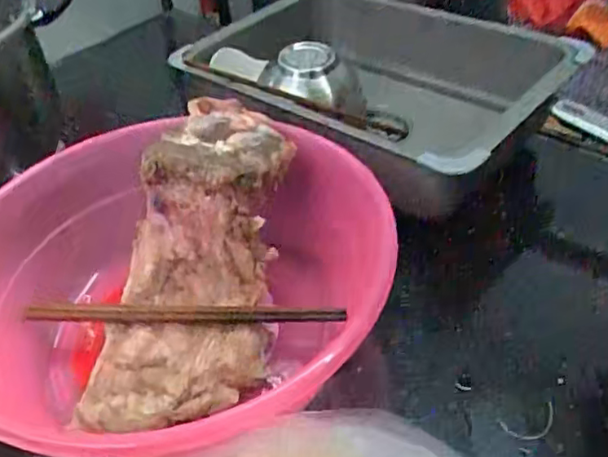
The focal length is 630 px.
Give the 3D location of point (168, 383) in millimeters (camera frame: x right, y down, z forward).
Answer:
(-96, 109, 444)

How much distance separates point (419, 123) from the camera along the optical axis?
0.72 meters

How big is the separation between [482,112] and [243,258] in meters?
0.38

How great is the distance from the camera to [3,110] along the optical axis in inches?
29.57

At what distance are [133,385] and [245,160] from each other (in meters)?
0.18

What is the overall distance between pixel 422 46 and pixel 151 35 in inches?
15.35

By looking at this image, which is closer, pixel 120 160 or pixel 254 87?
pixel 120 160

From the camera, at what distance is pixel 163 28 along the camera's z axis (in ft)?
2.70

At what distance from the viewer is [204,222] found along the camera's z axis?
51.1cm

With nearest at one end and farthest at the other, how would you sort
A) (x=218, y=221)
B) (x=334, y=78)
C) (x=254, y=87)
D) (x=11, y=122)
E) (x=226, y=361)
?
1. (x=226, y=361)
2. (x=218, y=221)
3. (x=254, y=87)
4. (x=334, y=78)
5. (x=11, y=122)

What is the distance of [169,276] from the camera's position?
19.93 inches

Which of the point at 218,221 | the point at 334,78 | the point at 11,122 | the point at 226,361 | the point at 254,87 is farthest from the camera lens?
the point at 11,122

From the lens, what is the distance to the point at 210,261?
1.658 ft

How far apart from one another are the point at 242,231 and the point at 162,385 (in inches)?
5.08

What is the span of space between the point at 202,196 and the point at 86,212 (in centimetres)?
11.9

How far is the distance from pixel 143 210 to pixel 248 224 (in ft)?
0.31

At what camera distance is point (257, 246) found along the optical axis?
495 millimetres

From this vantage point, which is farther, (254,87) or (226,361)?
(254,87)

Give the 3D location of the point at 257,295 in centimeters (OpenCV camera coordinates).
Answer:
(-3.7, 5.2, 49.4)

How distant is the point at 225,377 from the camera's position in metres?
0.44

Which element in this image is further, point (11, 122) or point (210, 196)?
point (11, 122)

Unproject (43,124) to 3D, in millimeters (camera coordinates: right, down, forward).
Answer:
(-315, -126, 762)

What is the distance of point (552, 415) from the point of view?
0.42 meters
